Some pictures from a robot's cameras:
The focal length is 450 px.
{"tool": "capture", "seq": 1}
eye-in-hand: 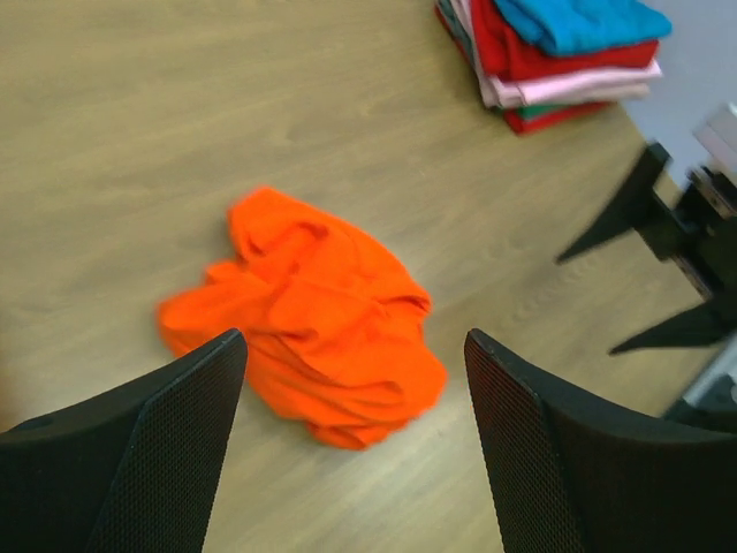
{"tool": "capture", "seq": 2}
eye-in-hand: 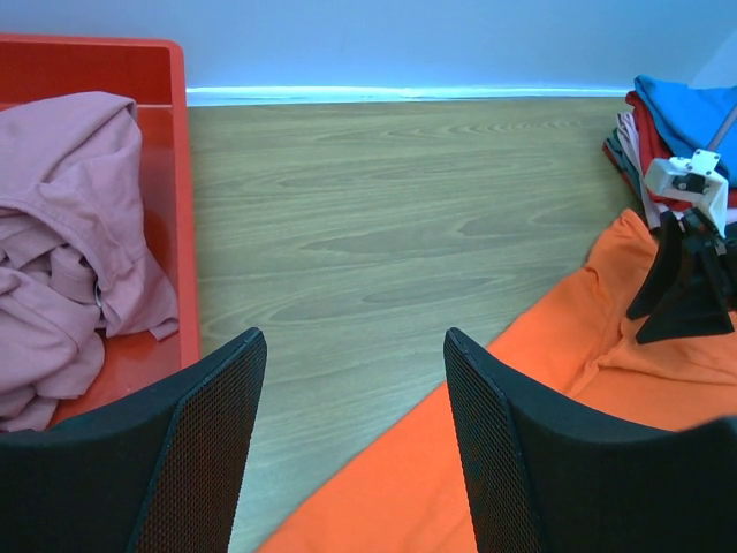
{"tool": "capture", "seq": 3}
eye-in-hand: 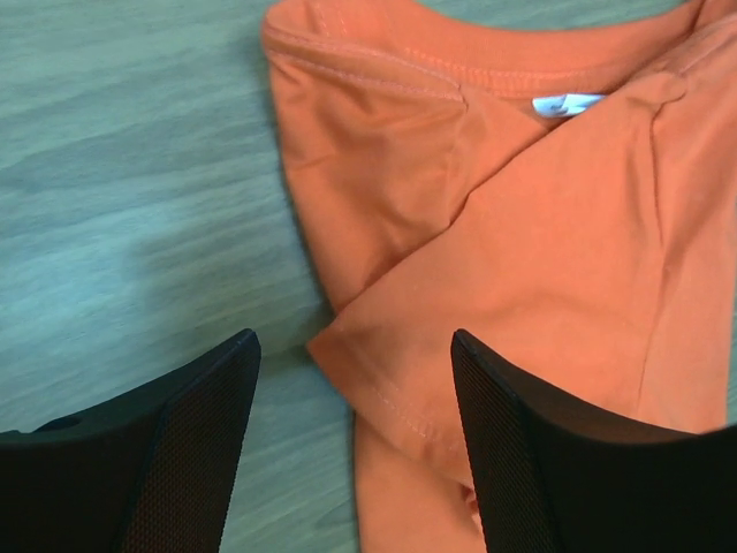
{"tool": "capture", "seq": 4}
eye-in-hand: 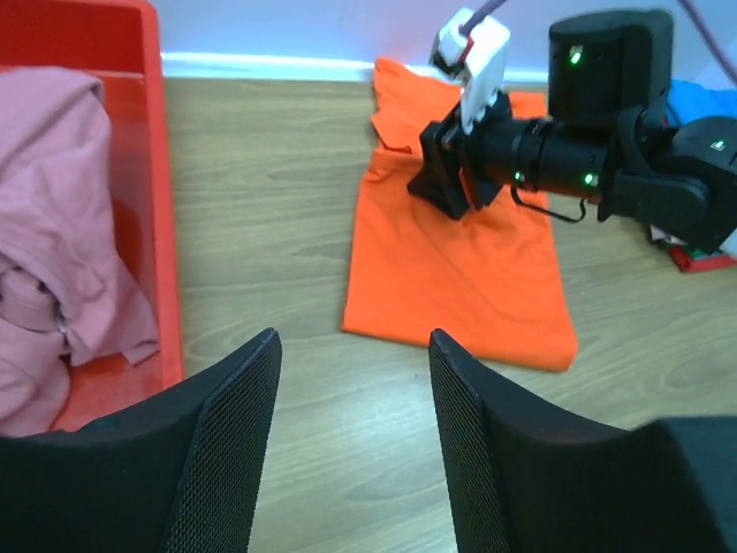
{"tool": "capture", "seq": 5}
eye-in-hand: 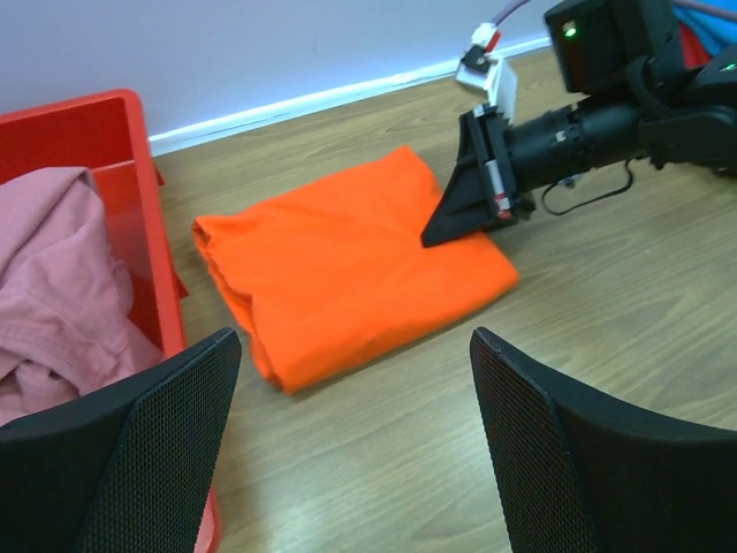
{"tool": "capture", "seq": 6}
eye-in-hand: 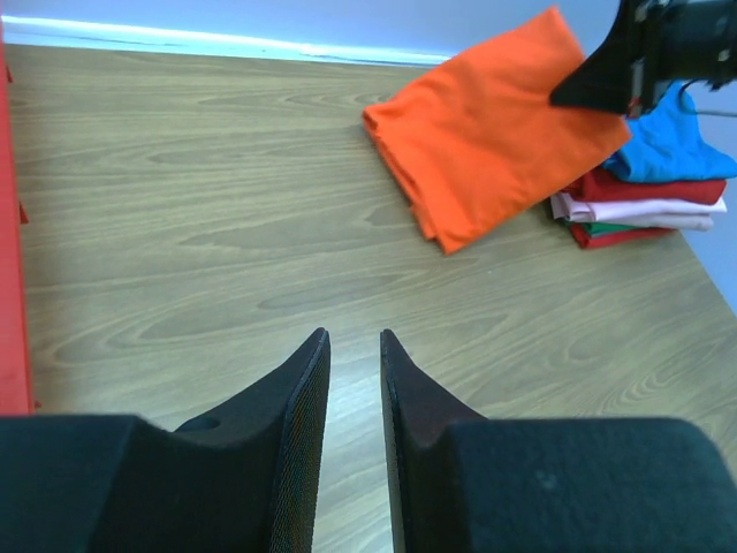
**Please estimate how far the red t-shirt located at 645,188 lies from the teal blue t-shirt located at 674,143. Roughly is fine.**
95mm

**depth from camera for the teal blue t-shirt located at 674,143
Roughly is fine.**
588mm

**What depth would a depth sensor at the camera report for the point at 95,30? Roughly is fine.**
460mm

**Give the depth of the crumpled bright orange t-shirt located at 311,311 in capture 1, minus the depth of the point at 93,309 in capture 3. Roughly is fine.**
148mm

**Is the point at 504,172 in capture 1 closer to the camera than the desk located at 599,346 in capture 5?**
No

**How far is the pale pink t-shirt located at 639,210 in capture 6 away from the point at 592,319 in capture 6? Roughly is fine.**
153mm

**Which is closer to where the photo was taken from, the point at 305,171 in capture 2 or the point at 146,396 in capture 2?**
The point at 146,396 in capture 2

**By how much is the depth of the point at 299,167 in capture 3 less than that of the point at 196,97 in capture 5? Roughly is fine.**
351mm

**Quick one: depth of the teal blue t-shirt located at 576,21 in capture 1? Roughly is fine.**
505mm

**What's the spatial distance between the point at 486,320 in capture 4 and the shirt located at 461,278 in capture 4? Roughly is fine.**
50mm

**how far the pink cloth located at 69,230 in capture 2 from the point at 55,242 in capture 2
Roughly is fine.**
17mm

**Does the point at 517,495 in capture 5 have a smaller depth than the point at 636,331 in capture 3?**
Yes

